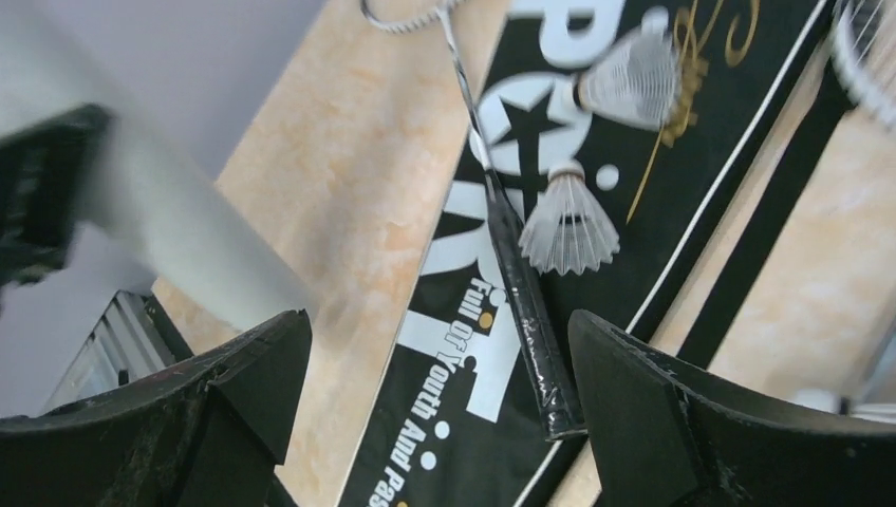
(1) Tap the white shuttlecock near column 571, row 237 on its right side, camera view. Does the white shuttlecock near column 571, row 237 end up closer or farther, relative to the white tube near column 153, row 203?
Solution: closer
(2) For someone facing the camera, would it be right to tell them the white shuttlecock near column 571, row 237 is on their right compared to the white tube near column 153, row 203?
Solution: no
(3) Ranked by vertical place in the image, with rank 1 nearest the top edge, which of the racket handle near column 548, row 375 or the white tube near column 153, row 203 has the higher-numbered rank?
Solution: the racket handle
